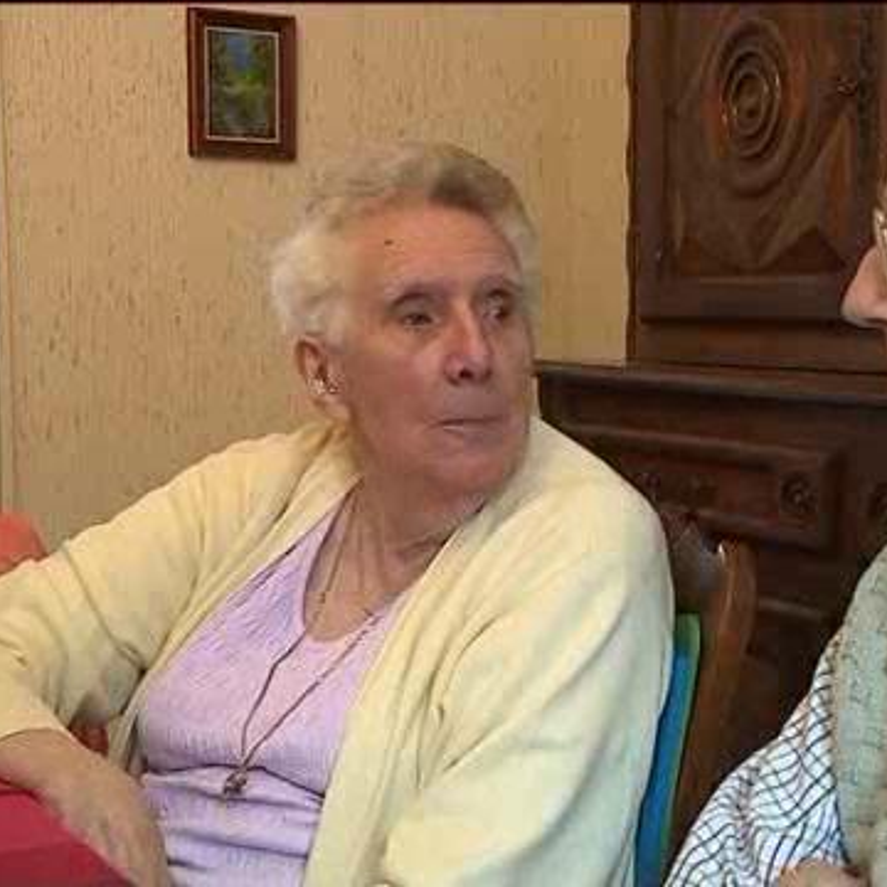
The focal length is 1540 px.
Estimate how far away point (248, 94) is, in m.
3.26
